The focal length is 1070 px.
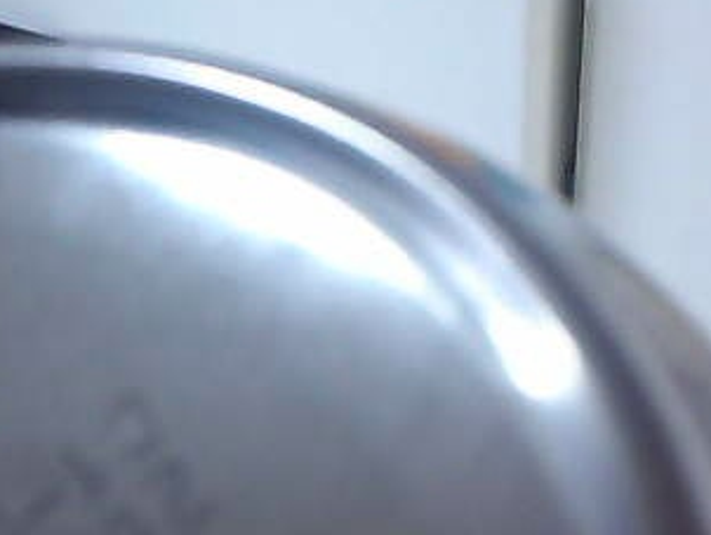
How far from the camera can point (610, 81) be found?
379 millimetres

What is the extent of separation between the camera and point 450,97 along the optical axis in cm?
42.1

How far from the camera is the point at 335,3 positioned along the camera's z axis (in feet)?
1.395

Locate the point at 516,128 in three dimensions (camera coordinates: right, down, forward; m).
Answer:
(0.061, -0.053, 0.412)

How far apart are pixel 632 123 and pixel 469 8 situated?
71mm

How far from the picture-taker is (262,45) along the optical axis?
460 millimetres

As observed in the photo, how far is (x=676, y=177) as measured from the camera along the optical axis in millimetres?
389

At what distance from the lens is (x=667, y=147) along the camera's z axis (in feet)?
1.256

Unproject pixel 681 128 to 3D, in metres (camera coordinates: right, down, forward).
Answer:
(0.111, -0.048, 0.376)

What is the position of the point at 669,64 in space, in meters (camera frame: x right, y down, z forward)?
(0.104, -0.068, 0.364)

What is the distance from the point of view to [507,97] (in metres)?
0.407

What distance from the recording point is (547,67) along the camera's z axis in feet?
1.284

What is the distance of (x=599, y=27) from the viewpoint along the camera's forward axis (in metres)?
0.368
